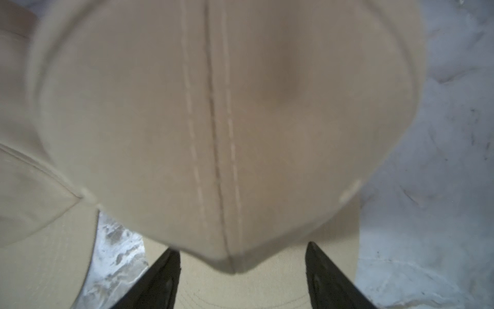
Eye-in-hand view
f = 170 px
Does reaching the tan cap near (49, 220) mean moving the hand left or right?
Options: right | left
Answer:
left
How far off is the tan cap near (49, 220) from whoever took this picture?
Options: 61.1cm | 7.5cm | 30.3cm | 15.0cm
Answer:
15.0cm
